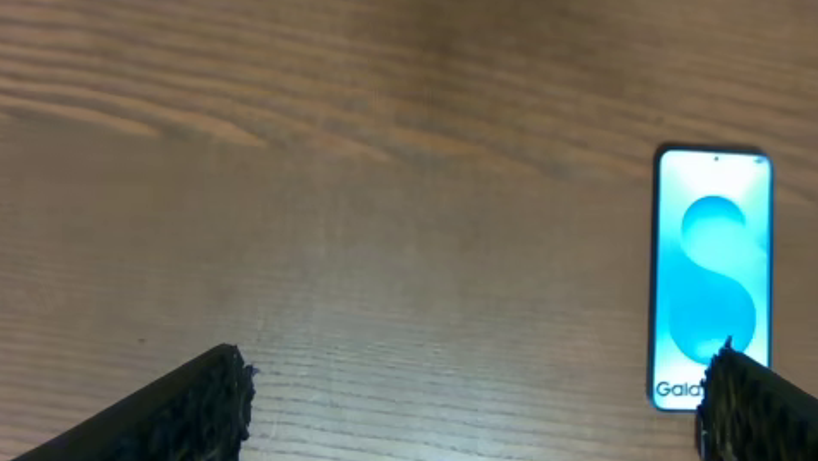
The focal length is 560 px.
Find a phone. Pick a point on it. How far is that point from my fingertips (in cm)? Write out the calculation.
Where the fingertips would meet: at (476, 379), depth ≈ 9.5 cm
Phone: at (712, 181), depth ≈ 34.1 cm
Ahead = object depth - fingertip depth = 34.1 - 9.5 = 24.6 cm
Right of the fingertips ≈ 14.2 cm
Down from the fingertips ≈ -3.4 cm
Straight-line distance = √(ahead² + right² + down²) = √(24.6² + 14.2² + (-3.4)²) = 28.6 cm
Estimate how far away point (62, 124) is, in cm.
30.5
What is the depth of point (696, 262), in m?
0.336
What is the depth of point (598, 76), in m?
0.346
